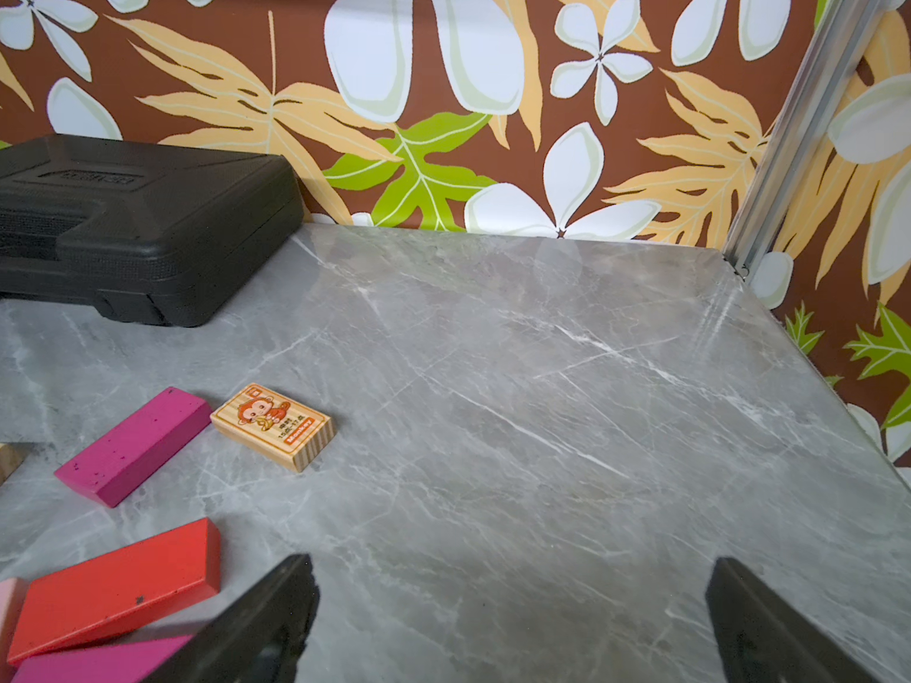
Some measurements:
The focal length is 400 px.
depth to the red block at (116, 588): 6.3 inches
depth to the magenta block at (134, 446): 8.1 inches
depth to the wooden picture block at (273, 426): 8.7 inches
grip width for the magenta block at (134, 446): 1.2 inches
